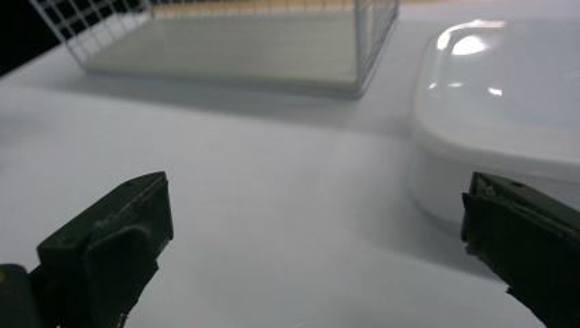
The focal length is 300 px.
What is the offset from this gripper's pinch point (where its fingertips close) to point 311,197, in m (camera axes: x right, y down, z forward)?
(0.006, 0.017, 0.091)

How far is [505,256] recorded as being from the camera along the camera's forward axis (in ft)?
0.241

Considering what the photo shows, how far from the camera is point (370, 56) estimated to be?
0.296m

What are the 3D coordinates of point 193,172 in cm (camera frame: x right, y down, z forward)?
(-7.9, 0.8, 24.4)

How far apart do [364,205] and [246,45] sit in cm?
25.5

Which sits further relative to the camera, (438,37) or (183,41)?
(183,41)

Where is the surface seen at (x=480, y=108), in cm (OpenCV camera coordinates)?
(14.7, -4.2, 22.7)

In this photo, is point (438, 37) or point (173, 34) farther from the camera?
point (173, 34)

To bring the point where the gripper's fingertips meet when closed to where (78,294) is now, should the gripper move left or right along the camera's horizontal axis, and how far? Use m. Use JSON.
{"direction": "left", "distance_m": 0.049}

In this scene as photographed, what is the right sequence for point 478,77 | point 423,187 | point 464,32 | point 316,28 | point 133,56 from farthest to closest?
point 133,56, point 316,28, point 464,32, point 478,77, point 423,187

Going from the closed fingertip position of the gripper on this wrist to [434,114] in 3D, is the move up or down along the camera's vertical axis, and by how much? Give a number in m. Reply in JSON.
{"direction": "up", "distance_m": 0.045}

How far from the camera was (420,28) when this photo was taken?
1.101ft

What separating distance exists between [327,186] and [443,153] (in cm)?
8.3

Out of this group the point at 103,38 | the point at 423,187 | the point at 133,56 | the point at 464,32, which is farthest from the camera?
the point at 103,38

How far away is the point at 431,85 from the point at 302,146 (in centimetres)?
12.6

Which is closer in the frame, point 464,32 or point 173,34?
point 464,32

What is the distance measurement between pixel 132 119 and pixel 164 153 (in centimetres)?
8.7

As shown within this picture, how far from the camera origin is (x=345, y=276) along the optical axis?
0.535ft

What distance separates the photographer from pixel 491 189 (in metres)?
0.079

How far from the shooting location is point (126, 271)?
2.56 inches

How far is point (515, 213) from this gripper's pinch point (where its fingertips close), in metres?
0.062

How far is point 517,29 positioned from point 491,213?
0.316m

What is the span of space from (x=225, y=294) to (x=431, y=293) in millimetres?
111

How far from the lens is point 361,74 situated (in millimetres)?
274

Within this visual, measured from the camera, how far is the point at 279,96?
11.47 inches

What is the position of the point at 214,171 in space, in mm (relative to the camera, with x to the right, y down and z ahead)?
(-61, 6, 239)

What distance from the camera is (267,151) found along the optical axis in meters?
0.244
